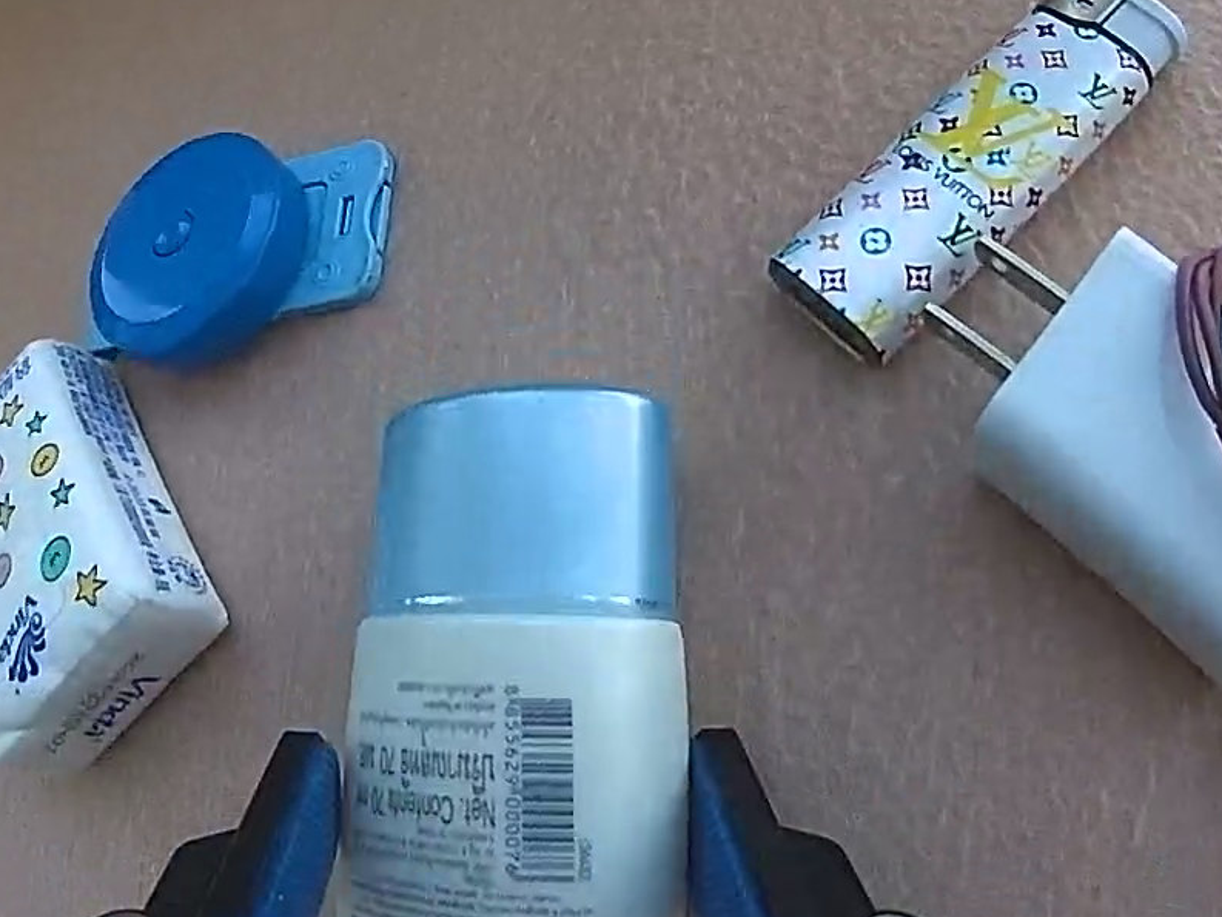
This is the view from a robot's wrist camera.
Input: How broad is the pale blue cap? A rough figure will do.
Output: 4 centimetres
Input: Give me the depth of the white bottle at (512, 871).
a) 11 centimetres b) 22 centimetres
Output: a
